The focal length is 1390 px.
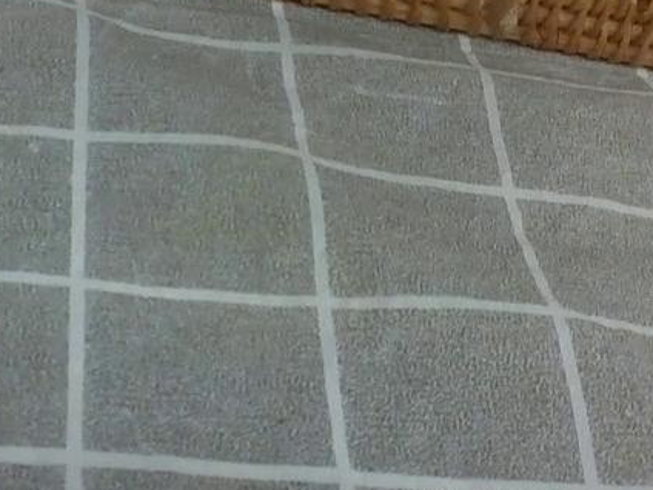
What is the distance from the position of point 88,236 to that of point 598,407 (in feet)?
0.345

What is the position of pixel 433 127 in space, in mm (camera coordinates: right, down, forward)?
(25, -27, 322)

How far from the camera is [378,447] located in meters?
0.253

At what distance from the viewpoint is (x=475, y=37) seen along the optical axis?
351mm

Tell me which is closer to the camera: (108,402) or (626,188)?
(108,402)

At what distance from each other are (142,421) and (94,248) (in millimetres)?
41

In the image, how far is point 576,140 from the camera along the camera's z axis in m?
0.334

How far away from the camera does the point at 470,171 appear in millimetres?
314

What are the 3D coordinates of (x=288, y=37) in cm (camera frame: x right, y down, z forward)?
(-0.9, -4.9, 32.8)

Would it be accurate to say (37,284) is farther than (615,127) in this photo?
No

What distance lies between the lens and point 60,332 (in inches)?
9.80

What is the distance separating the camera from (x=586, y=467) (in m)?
0.264

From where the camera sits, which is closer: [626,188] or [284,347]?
[284,347]

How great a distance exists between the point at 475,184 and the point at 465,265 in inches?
1.07

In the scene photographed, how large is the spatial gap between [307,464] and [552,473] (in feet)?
0.158

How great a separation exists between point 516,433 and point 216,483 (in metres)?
0.062

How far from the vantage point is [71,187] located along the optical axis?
27.5 centimetres

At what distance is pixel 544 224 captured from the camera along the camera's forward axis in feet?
1.016

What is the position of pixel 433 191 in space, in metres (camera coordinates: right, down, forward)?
(0.023, -0.012, 0.306)

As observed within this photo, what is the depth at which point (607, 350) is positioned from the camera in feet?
0.945
